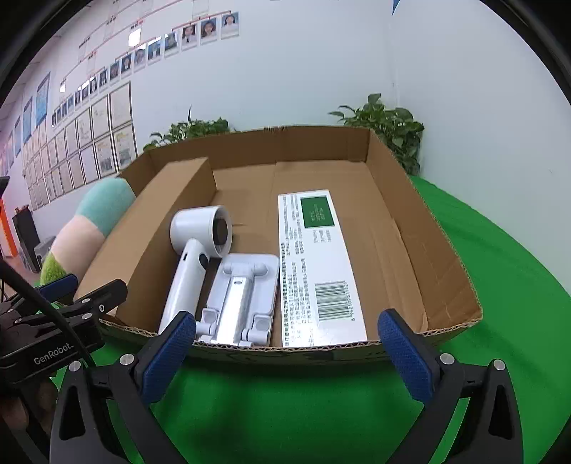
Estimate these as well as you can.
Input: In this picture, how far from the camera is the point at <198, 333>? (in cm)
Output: 17.3
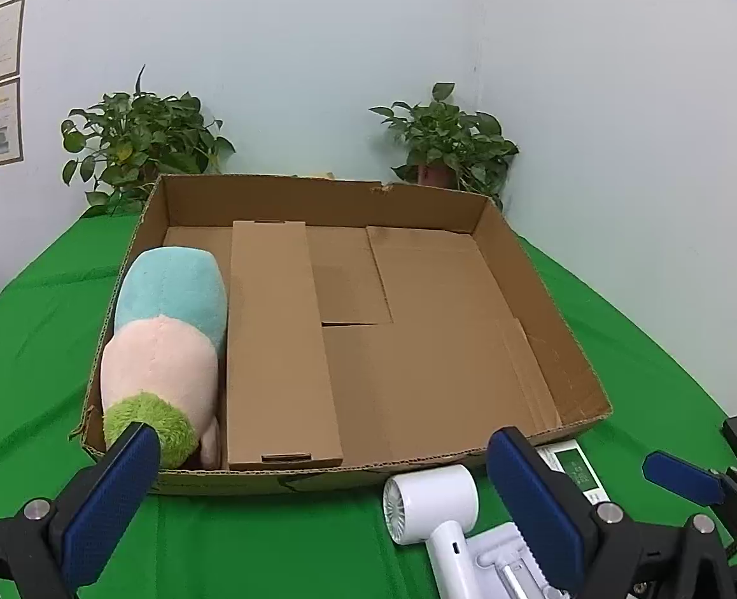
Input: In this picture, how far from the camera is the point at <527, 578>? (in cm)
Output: 22.1
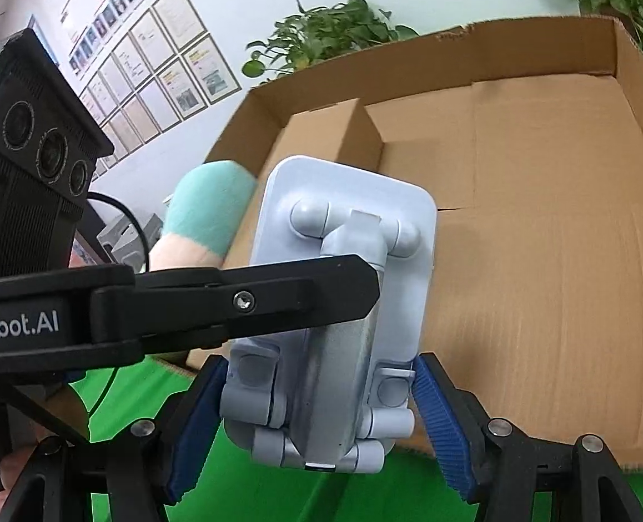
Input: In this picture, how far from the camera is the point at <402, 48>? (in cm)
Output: 31.1
